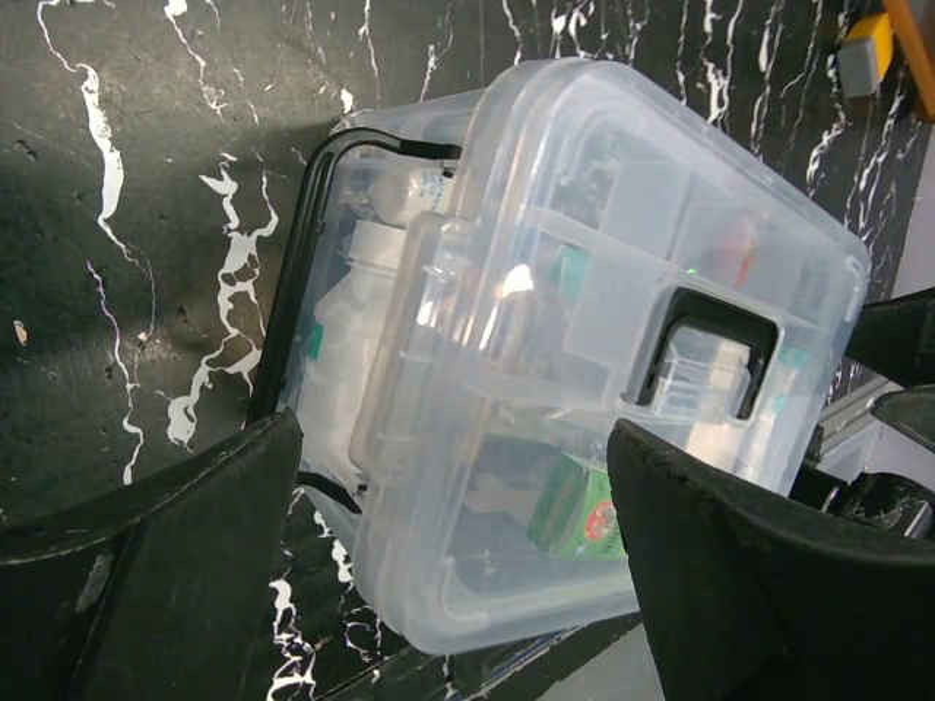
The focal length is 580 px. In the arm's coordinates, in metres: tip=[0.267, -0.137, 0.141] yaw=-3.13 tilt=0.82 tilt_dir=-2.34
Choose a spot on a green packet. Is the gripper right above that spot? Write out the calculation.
Green packet: at (573, 525)
Going straight down, the gripper lands at: (450, 427)
Offset right in the image ~ 0.048 m
Offset up in the image ~ -0.050 m
Image right, in the arm's axes = (cos(yaw), sin(yaw)) = (cos(-3.13), sin(-3.13)) = (-1.000, -0.012)
Image up, in the arm's axes = (-sin(yaw), cos(yaw)) = (0.012, -1.000)
Move = offset right * image right + offset up * image up = 0.048 * (-1.000, -0.012) + (-0.050) * (0.012, -1.000) = (-0.049, 0.049) m
Goal = tip + move = (0.267, -0.137) + (-0.049, 0.049) = (0.218, -0.088) m
Length of the move = sqrt((-0.049)**2 + 0.049**2) = 0.069 m
Lined up (within 0.02 m)? 0.069 >= 0.02, so no
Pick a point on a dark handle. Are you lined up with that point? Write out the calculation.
Dark handle: at (696, 310)
Going straight down, the gripper lands at: (450, 427)
Offset right in the image ~ 0.092 m
Offset up in the image ~ 0.019 m
Image right, in the arm's axes = (cos(yaw), sin(yaw)) = (cos(-3.13), sin(-3.13)) = (-1.000, -0.012)
Image up, in the arm's axes = (-sin(yaw), cos(yaw)) = (0.012, -1.000)
Move = offset right * image right + offset up * image up = 0.092 * (-1.000, -0.012) + 0.019 * (0.012, -1.000) = (-0.092, -0.020) m
Goal = tip + move = (0.267, -0.137) + (-0.092, -0.020) = (0.175, -0.157) m
Length of the move = sqrt((-0.092)**2 + (-0.020)**2) = 0.094 m
Lined up (within 0.02 m)? 0.094 >= 0.02, so no
